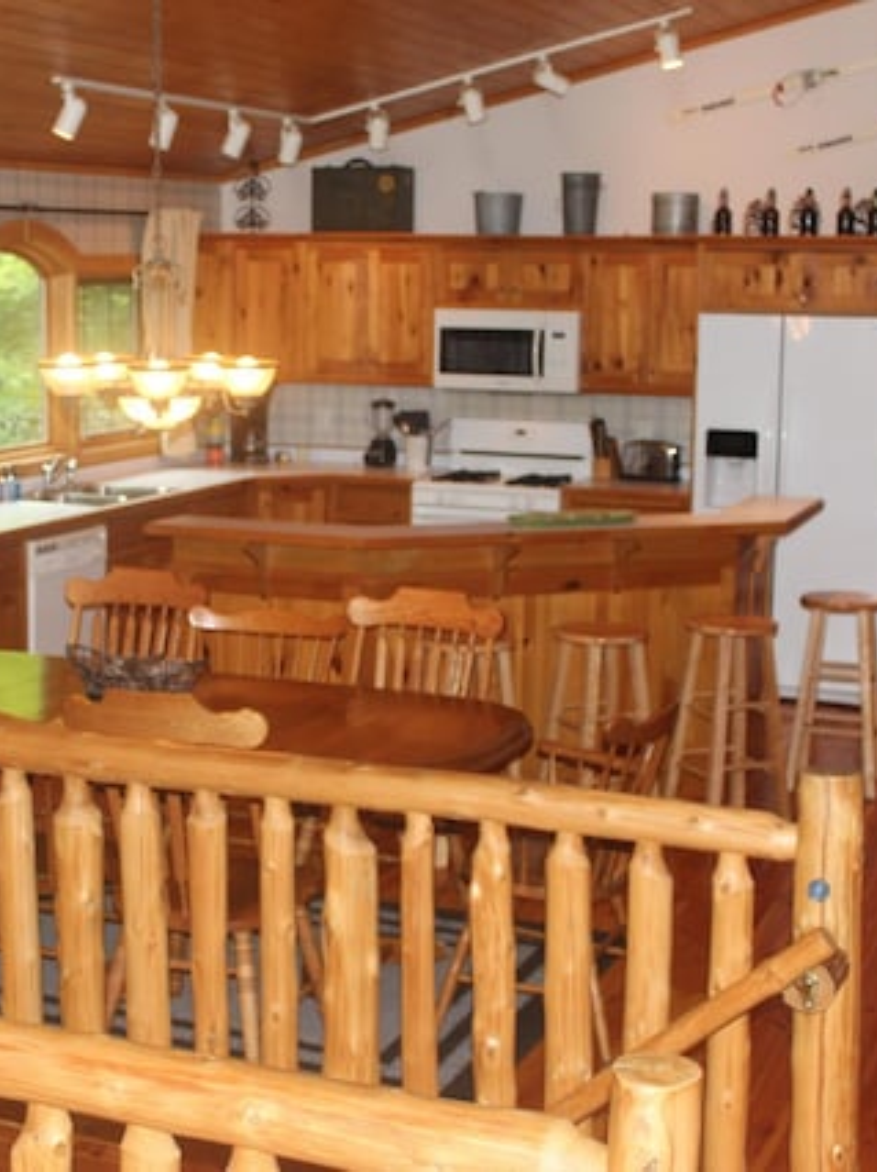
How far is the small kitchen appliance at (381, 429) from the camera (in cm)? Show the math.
Edge pixels: (387, 398), (378, 469)
Real span ≈ 37.4 cm
Span in the image = √((387 - 378)² + (469 - 398)²) = 72 px
Focal length ≈ 2110 px
Depth = focal length × real span / span in the image = 2110 × 37.4 / 72 = 1096.0 cm
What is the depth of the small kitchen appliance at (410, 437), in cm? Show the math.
Edge pixels: (412, 409), (412, 474)
Real span ≈ 33.6 cm
Span in the image = 474 - 409 = 65 px
Depth = focal length × real span / span in the image = 2110 × 33.6 / 65 = 1090.7 cm
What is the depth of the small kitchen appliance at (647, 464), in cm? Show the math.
Edge pixels: (620, 461), (682, 461)
Real span ≈ 30.4 cm
Span in the image = 682 - 620 = 62 px
Depth = focal length × real span / span in the image = 2110 × 30.4 / 62 = 1034.6 cm
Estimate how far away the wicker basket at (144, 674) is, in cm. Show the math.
Edge pixels: (66, 658), (203, 674)
Real span ≈ 34.7 cm
Span in the image = √((203 - 66)² + (674 - 658)²) = 138 px
Depth = focal length × real span / span in the image = 2110 × 34.7 / 138 = 530.6 cm
